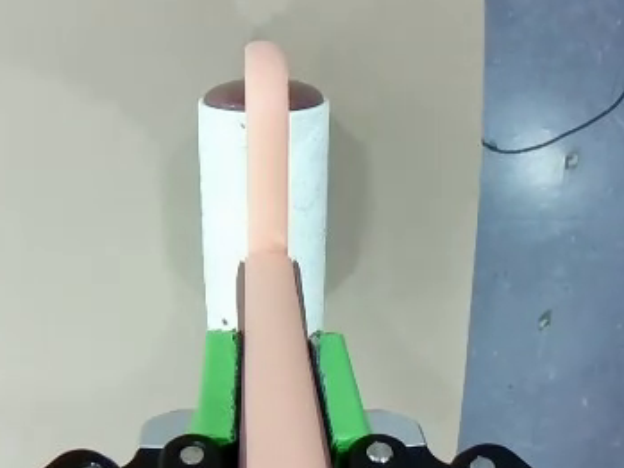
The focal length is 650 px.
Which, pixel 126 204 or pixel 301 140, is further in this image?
pixel 126 204

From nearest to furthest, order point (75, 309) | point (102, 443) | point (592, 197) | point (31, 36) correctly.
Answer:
point (31, 36) → point (75, 309) → point (102, 443) → point (592, 197)

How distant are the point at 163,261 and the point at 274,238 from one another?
5.21 inches

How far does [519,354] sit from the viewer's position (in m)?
1.307

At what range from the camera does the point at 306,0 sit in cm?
24.9

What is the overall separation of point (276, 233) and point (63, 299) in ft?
0.570

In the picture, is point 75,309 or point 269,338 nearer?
point 269,338

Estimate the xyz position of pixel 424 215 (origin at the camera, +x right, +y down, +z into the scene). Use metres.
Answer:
(0.049, -0.008, 0.280)

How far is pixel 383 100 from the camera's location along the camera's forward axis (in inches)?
10.34

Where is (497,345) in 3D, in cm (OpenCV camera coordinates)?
(38.7, 23.4, 130.1)

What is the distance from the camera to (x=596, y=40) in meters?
1.074

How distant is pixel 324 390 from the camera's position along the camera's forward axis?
13.0 cm

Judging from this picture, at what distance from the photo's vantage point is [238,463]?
0.378 ft

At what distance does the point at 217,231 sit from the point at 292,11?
0.104 metres

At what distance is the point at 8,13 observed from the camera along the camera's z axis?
25.2cm

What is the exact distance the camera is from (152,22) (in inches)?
9.97

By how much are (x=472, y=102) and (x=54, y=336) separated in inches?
9.09

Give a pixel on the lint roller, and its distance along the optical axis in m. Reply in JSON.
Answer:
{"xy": [265, 199], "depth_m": 0.170}
